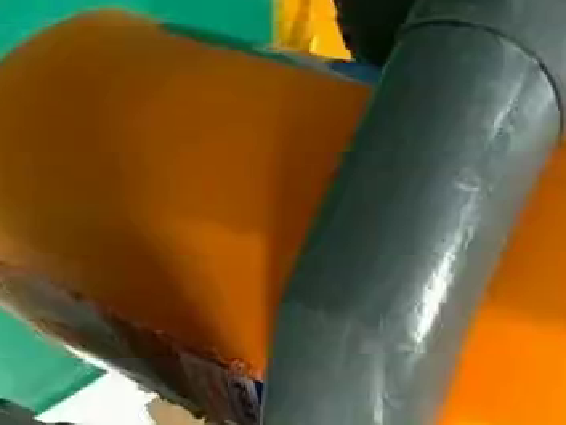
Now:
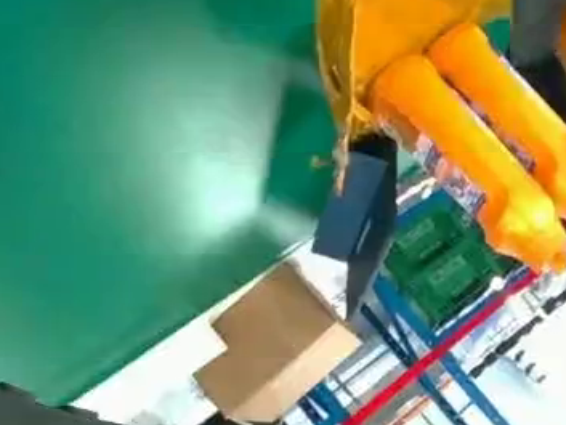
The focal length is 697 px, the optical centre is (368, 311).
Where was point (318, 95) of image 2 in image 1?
hidden
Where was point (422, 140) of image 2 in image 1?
hidden
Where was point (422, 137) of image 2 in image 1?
hidden
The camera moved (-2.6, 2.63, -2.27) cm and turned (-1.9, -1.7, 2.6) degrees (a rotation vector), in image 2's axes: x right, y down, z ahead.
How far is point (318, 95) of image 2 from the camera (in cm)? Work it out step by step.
In image 1: hidden, so can't triangulate
Estimated depth ≈ 67.1 cm
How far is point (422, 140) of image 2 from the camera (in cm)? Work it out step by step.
In image 1: hidden, so can't triangulate
Estimated depth ≈ 75.7 cm
